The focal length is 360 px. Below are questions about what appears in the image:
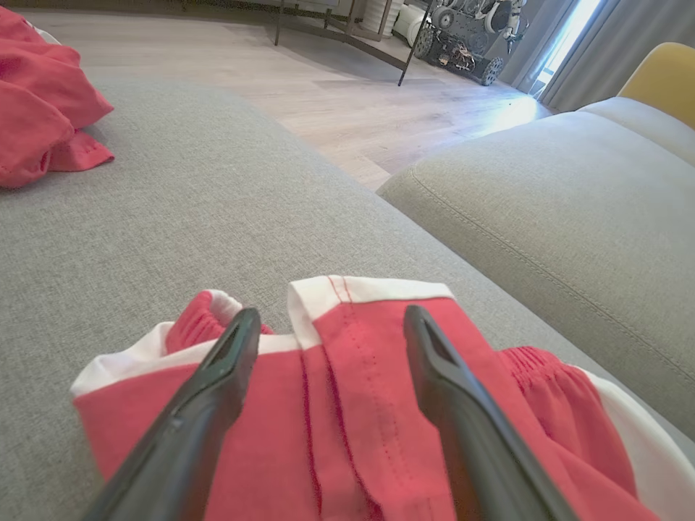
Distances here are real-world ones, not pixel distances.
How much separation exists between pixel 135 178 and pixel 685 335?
52.4 centimetres

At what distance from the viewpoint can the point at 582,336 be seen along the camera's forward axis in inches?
15.21

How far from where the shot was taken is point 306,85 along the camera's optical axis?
1.649 m

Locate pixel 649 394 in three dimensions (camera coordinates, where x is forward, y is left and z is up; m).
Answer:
(0.360, -0.307, -0.136)

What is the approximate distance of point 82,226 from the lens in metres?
0.184

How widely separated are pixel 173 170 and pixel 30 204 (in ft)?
0.288

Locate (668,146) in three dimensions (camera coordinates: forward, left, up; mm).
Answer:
(1209, -1043, 370)

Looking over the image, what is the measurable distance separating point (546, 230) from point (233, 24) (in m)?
2.247

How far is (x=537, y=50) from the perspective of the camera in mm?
3058

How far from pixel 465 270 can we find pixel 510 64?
11.737ft

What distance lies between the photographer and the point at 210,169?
265mm

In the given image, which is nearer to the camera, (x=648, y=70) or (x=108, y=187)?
(x=108, y=187)

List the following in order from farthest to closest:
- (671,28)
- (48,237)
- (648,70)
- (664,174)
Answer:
(671,28) > (648,70) > (664,174) > (48,237)

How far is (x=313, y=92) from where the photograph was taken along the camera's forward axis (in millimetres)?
1602

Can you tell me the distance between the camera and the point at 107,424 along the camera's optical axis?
3.44 inches

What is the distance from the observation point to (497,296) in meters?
0.279

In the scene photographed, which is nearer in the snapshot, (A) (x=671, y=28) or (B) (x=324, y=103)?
(B) (x=324, y=103)

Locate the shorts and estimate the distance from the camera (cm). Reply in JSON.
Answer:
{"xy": [333, 412], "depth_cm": 10.2}
